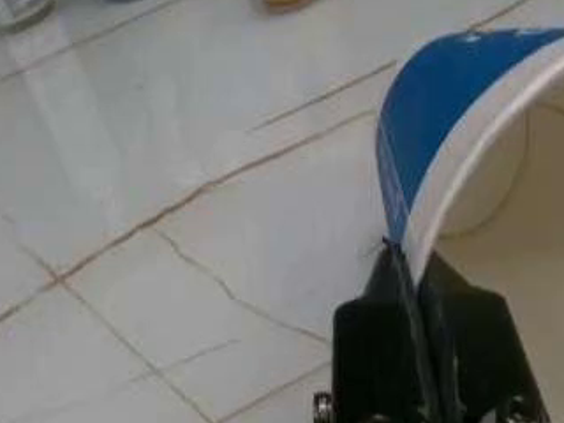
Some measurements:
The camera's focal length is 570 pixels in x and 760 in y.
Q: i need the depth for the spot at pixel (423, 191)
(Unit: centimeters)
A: around 13.3 cm
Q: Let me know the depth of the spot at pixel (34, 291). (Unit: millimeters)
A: around 296 mm
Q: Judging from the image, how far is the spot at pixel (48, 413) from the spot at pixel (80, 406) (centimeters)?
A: around 1.4 cm
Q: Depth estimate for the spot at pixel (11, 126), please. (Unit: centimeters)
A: around 44.8 cm
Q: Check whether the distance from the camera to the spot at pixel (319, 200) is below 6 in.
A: no
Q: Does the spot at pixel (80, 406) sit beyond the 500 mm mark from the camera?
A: no
